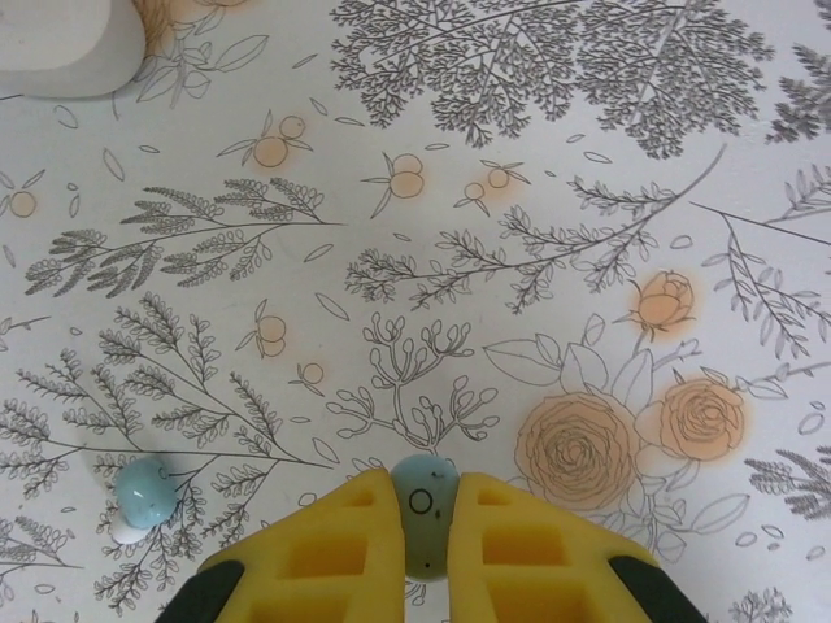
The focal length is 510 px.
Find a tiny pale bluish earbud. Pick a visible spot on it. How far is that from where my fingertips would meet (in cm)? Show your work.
Where the fingertips would meet: pixel (425, 504), depth ≈ 9.3 cm
Tiny pale bluish earbud: pixel (425, 479), depth ≈ 8.8 cm
Forward = object depth − fingertip depth = 8.8 − 9.3 = -0.5 cm
Right of the fingertips ≈ 0.0 cm
Down from the fingertips ≈ -0.6 cm
Total distance = √(forward² + right² + down²) = √((-0.5)² + 0.0² + (-0.6)²) = 0.8 cm
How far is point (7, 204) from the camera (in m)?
0.18
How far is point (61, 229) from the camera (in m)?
0.17
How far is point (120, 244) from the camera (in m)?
0.17
